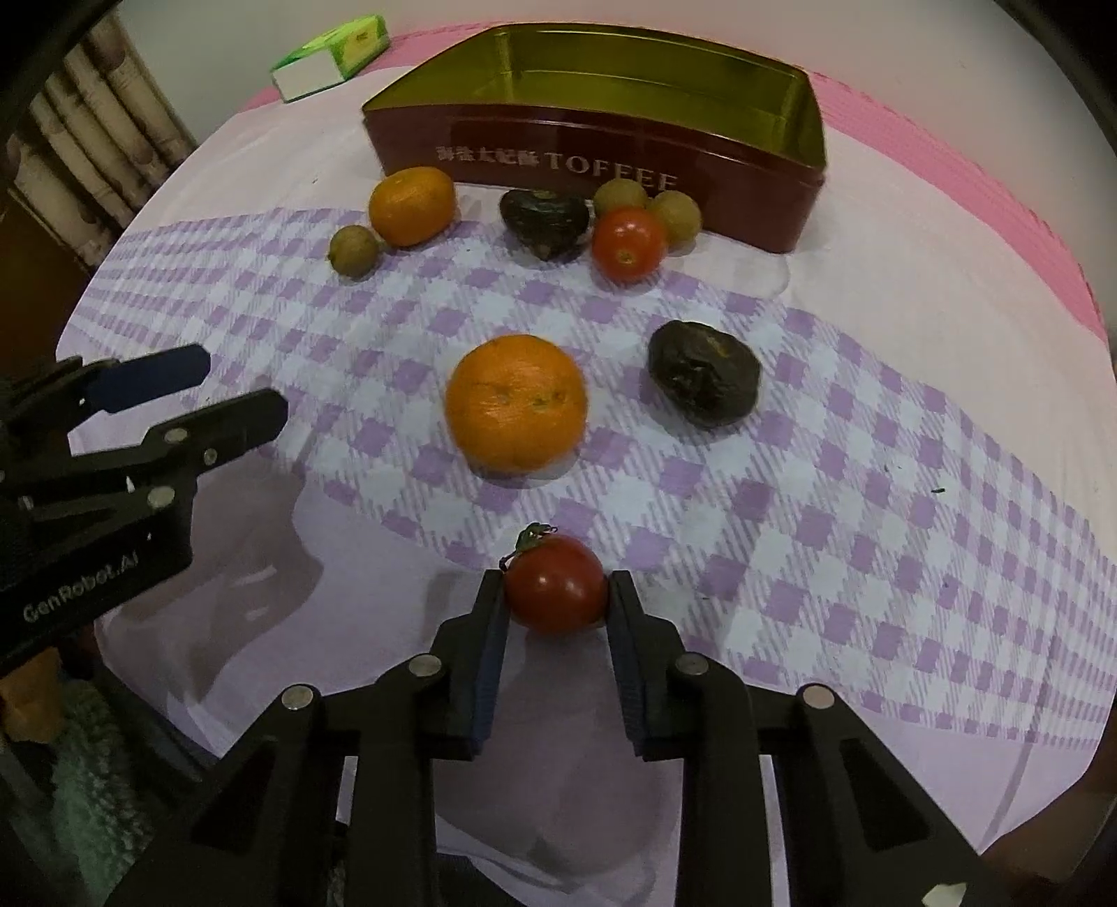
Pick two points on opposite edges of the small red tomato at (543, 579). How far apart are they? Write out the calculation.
Real span ≈ 2.5 cm
Opposite edges: (506, 588), (602, 567)
Apparent span = sqrt((602 - 506)^2 + (588 - 567)^2) = 98 px
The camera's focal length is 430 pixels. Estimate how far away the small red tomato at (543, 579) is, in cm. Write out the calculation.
Depth = focal length * real span / apparent span = 430 * 2.5 / 98 = 11.0 cm
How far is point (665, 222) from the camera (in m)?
0.147
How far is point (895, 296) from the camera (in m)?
0.151
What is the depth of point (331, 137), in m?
0.225
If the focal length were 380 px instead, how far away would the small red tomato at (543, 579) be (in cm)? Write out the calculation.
Depth = focal length * real span / apparent span = 380 * 2.5 / 98 = 9.7 cm
